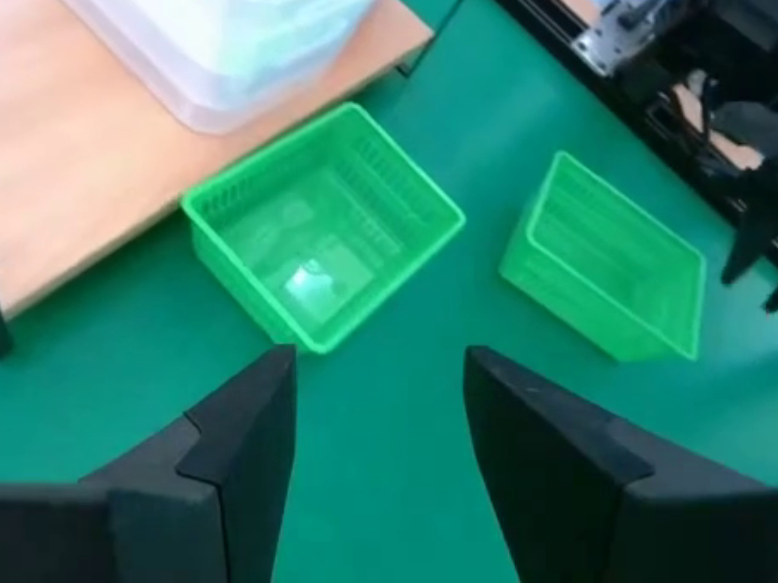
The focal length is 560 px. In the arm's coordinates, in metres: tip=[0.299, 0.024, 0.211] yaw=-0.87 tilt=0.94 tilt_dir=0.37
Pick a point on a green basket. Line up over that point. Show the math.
Green basket: at (594, 258)
Spot straight below the gripper: (180, 510)
Gap right in the picture ≈ 0.328 m
Gap up in the picture ≈ 0.219 m
Picture right, in the arm's axes = (cos(yaw), sin(yaw)) = (cos(-0.87), sin(-0.87)) = (0.645, -0.764)
Picture up, in the arm's axes = (-sin(yaw), cos(yaw)) = (0.764, 0.645)
Move = gap right × picture right + gap up × picture up = 0.328 × (0.645, -0.764) + 0.219 × (0.764, 0.645) = (0.379, -0.109) m
New position = tip + move = (0.299, 0.024) + (0.379, -0.109) = (0.678, -0.085) m
Distance to move = √(0.379² + (-0.109)²) = 0.394 m
Lined up to begin with (within 0.02 m)? 0.394 ≥ 0.02, so no
